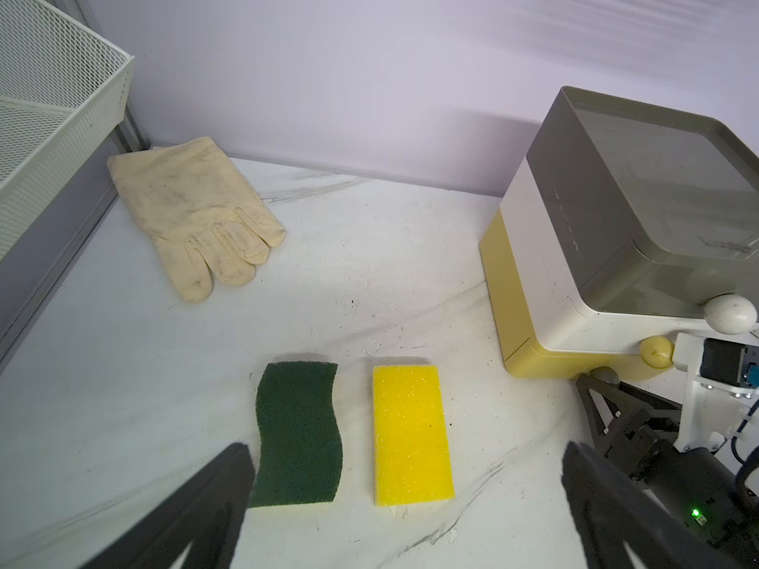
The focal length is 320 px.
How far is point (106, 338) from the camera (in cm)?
31.2
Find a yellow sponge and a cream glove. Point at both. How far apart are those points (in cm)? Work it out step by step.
Yellow sponge: pixel (414, 477), depth ≈ 28.1 cm
Cream glove: pixel (192, 200), depth ≈ 40.9 cm
Difference across the image ≈ 38.1 cm
Depth difference = 40.9 − 28.1 = 12.8 cm
Straight-line distance = √(difference across the image² + depth difference²) = √(38.1² + 12.8²) = 40.2 cm
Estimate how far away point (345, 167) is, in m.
0.540
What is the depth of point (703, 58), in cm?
43.3
